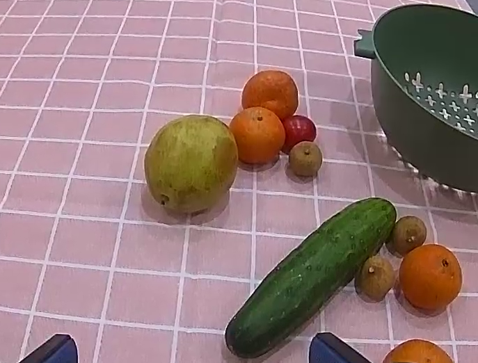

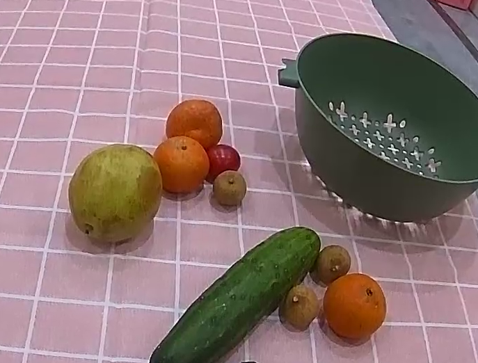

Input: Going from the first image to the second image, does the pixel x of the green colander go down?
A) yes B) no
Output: A)
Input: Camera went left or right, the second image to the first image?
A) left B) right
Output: A)
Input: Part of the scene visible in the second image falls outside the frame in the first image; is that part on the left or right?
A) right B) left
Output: A)
